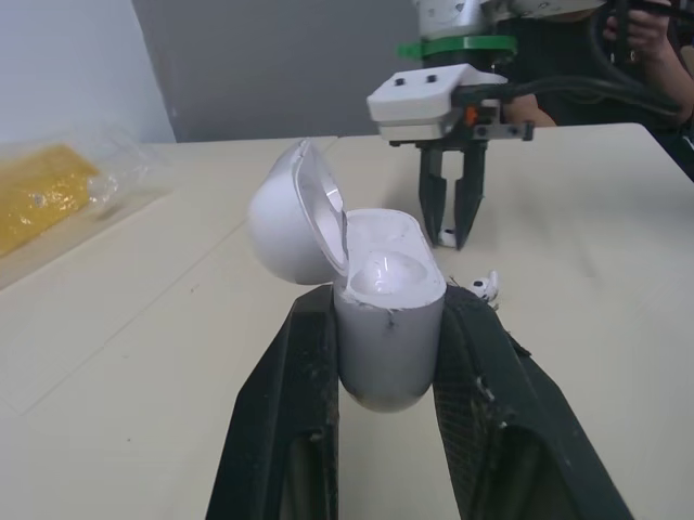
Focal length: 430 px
Prompt: Is it the spot at pixel (658, 53) or the white earbud case at (385, 294) that's closer to the camera?
Response: The white earbud case at (385, 294).

Prompt: How far are the spot at pixel (286, 186) and the white earbud case at (385, 294) from each other? Use cm.
Response: 2.6 centimeters.

Prompt: What is the distance between the camera and the spot at pixel (145, 306)? Use cm.
Response: 32.3 centimeters.

Prompt: Compute the depth difference, the spot at pixel (165, 82) minus the spot at pixel (286, 186). Use cm.
Response: 79.6 centimeters.

Prompt: how far away is the spot at pixel (303, 391) from the camera in this shot
Use cm.
Response: 6.3 centimeters.

Prompt: Need depth of the spot at pixel (510, 257) from the camera. Use cm.
Response: 30.4 centimeters.

